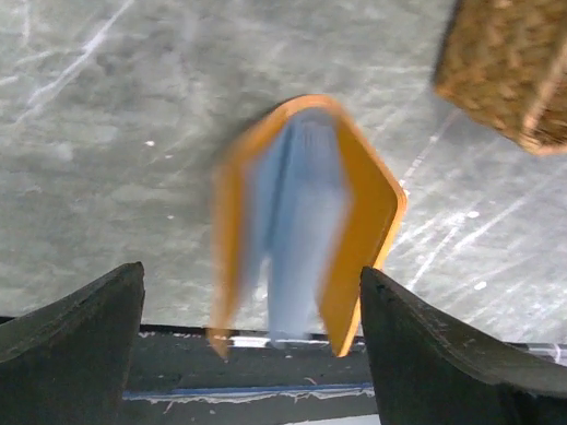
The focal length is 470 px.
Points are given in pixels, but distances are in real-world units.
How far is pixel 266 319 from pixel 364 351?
0.423ft

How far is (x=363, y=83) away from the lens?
0.23 meters

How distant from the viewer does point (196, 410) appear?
357 millimetres

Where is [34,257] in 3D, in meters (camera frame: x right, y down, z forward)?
(-0.117, 0.021, 0.217)

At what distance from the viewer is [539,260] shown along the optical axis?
1.390 ft

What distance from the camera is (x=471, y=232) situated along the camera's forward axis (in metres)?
0.35

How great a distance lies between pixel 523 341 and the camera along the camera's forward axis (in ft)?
1.81

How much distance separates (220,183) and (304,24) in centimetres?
8.3

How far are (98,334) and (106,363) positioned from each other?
10 millimetres

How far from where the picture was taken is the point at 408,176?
28.2 centimetres

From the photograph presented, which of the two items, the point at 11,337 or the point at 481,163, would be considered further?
the point at 481,163

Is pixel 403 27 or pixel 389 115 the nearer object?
pixel 403 27

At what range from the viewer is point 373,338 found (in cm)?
12.9

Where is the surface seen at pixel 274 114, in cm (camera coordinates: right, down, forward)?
(-0.4, -4.5, 21.6)

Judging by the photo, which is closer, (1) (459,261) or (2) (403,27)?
(2) (403,27)

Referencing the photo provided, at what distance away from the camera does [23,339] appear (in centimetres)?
8.4

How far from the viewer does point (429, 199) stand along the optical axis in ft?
1.00

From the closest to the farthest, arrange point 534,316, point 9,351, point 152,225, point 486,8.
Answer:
point 9,351, point 486,8, point 152,225, point 534,316

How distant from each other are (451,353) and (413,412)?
0.02m

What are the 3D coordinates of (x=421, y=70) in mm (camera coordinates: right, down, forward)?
(67, -69, 233)

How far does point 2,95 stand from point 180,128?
2.68 inches

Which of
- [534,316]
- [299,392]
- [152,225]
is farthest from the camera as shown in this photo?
[534,316]

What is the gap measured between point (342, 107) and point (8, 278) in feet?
0.59
